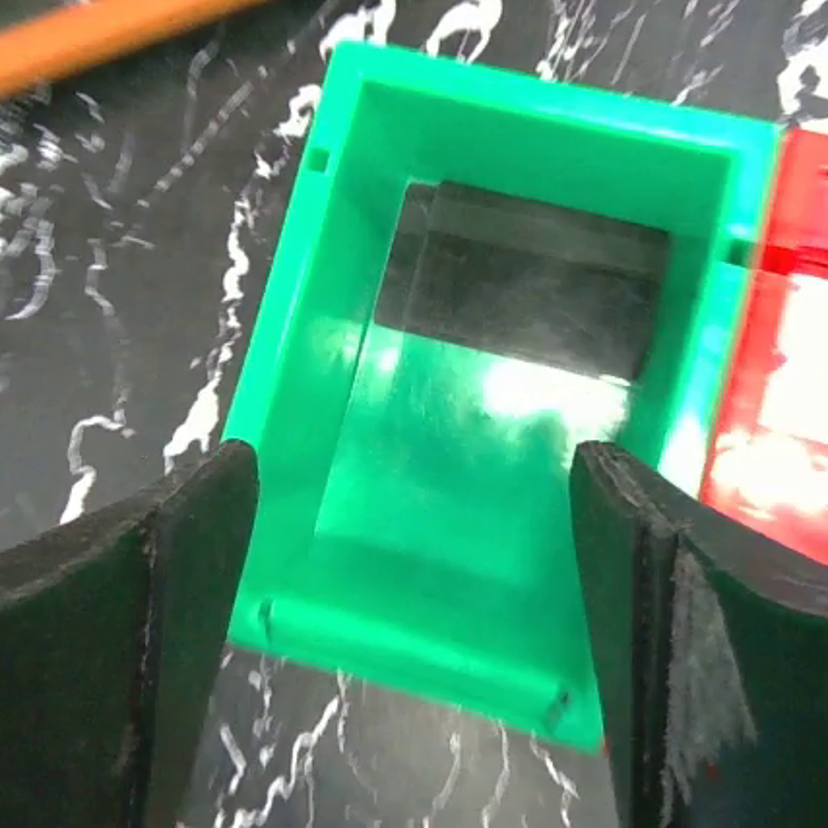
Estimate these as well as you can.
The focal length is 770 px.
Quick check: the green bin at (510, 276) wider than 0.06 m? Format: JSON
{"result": true}
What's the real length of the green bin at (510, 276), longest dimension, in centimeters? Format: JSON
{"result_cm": 17.8}
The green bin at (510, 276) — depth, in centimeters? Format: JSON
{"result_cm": 27.1}
